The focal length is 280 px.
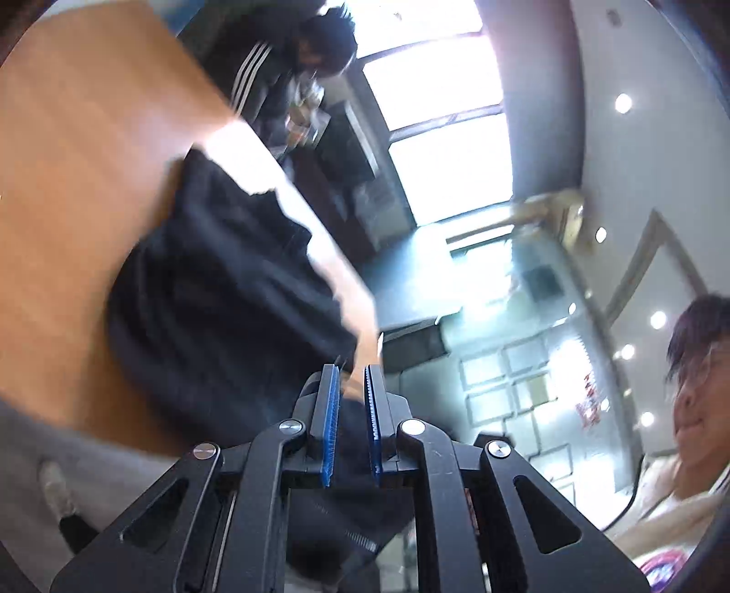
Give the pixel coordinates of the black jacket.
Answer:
(219,292)

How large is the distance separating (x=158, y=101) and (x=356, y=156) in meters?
1.449

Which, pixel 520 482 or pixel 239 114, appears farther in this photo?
pixel 239 114

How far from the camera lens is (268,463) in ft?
0.202

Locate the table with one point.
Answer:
(68, 182)

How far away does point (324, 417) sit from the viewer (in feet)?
0.272

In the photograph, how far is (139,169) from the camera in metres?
0.247

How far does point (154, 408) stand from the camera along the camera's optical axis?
0.710ft

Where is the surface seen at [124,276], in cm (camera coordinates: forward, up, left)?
(21.4, 2.8, 23.6)

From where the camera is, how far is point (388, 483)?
0.070m

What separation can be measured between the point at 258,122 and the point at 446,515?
2.622ft

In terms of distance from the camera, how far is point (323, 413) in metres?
0.085

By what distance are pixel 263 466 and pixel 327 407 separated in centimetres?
3.2

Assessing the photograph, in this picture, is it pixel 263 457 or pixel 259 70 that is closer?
pixel 263 457

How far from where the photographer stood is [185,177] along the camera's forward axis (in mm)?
320

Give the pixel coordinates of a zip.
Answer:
(360, 543)

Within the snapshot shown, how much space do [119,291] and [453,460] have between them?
304 mm

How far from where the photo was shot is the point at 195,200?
32.7 cm

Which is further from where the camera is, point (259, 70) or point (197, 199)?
point (259, 70)

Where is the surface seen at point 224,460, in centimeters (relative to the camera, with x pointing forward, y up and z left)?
(6.5, -4.5, 3.8)
